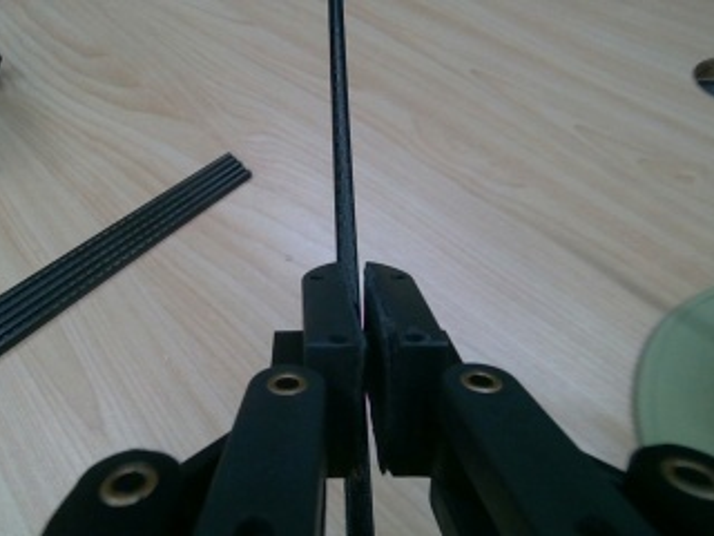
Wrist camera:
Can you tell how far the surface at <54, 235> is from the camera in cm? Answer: 24.4
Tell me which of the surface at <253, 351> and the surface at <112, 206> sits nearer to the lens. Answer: surface at <253, 351>
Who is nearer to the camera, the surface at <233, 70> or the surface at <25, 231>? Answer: surface at <25, 231>
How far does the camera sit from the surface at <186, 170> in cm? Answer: 27.1
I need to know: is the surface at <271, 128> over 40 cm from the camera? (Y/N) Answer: N.
